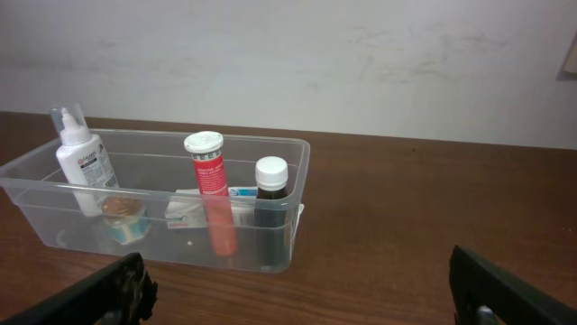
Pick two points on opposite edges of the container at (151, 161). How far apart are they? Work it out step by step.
Actual span ≈ 15.8 cm
Opposite edges: (147, 258), (157, 132)
Apparent span = √((157 − 147)² + (258 − 132)²) = 126 px
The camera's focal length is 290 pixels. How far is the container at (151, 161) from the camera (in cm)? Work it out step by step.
Distance = focal length × actual span ÷ apparent span = 290 × 15.8 ÷ 126 = 36.4 cm
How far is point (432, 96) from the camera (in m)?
0.563
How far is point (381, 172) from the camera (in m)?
0.485
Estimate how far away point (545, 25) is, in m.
0.477
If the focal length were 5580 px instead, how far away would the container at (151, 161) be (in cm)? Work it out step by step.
Distance = focal length × actual span ÷ apparent span = 5580 × 15.8 ÷ 126 = 699.7 cm
